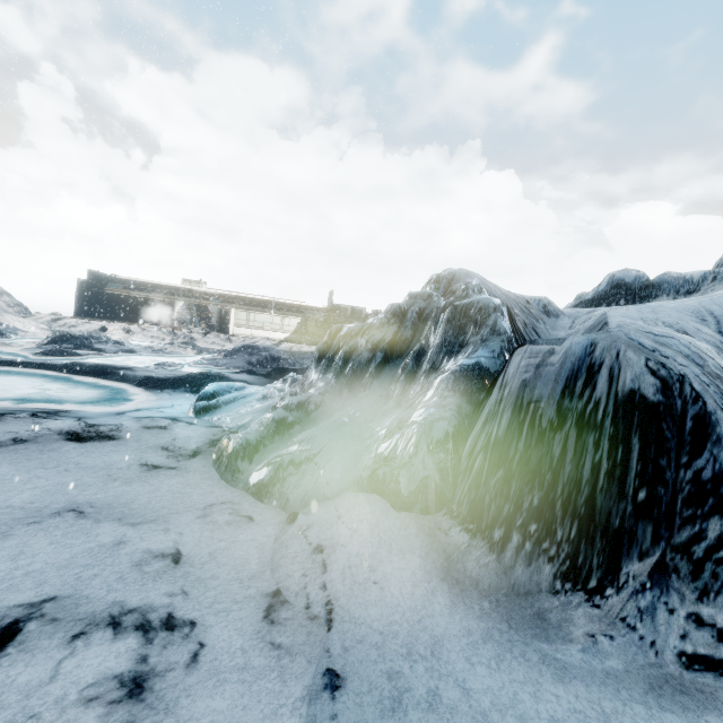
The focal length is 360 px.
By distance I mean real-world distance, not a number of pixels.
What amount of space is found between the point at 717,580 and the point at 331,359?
22.4ft

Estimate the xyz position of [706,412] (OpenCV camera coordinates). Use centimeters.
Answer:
(296, 44, 310)

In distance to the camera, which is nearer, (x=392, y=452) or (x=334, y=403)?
(x=392, y=452)

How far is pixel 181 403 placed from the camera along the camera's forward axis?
39.4 feet

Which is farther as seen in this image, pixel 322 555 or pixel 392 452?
pixel 392 452

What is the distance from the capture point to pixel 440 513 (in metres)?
4.75

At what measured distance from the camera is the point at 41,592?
354cm

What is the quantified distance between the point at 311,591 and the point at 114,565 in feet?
7.29

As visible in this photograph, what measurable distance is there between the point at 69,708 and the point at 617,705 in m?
3.72

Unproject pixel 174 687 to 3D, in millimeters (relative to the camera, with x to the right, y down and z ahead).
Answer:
(-1427, 2488, 2760)

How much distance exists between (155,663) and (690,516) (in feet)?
14.7

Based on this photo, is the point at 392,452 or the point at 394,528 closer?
the point at 394,528

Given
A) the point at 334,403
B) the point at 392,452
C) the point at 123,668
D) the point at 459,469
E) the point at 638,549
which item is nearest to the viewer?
the point at 123,668

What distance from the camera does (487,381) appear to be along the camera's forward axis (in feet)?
17.2

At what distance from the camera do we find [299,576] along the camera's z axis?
13.5 ft

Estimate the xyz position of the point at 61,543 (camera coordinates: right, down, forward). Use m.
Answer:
(-3.58, 2.18, 4.32)

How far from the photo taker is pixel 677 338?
12.5ft

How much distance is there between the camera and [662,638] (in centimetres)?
269

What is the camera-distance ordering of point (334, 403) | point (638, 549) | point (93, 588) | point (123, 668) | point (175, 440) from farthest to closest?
point (175, 440) > point (334, 403) > point (93, 588) > point (638, 549) > point (123, 668)

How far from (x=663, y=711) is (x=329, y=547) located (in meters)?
3.17

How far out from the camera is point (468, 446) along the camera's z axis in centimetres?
493

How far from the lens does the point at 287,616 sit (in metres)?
3.60

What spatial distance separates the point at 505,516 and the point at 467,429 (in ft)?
4.35
